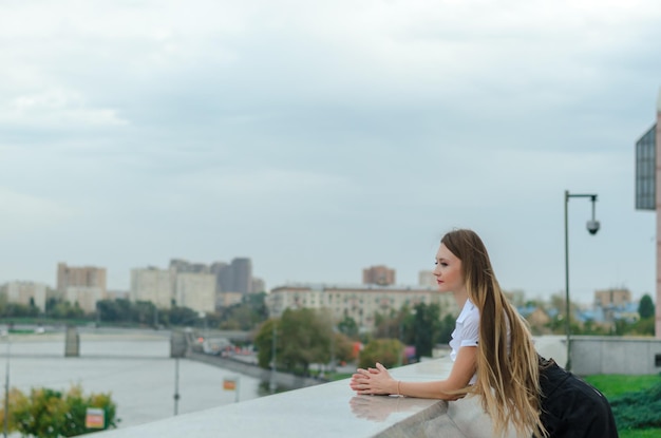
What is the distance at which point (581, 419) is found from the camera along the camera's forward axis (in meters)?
3.38

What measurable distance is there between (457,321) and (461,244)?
303 millimetres

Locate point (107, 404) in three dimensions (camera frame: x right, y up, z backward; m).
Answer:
(-16.56, -13.78, -70.06)

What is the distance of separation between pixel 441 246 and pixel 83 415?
72.5m

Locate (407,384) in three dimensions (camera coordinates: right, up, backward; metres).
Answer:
(0.33, -0.71, -4.02)

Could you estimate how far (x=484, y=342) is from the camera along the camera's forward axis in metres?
3.61

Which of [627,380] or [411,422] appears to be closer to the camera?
[411,422]

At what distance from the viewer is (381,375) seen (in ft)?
13.3

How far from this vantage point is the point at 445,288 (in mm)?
3814

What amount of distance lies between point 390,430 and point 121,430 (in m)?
0.91

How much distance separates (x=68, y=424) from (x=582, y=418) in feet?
243

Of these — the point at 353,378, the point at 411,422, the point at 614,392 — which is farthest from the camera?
the point at 614,392

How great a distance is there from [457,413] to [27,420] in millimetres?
76670

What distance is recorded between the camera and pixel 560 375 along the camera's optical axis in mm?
3531

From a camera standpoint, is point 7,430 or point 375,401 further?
point 7,430

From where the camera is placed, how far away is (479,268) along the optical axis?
12.1 ft

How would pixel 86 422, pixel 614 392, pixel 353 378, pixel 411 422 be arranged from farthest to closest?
pixel 86 422, pixel 614 392, pixel 353 378, pixel 411 422

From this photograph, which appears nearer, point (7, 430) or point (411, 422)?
point (411, 422)

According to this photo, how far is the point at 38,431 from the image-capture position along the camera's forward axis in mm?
74812

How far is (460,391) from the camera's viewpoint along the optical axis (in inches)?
152

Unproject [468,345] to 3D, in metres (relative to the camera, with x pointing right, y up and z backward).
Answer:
(0.54, -0.50, -3.72)

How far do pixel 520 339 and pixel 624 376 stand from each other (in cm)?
1432

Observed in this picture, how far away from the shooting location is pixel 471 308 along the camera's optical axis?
12.1 feet
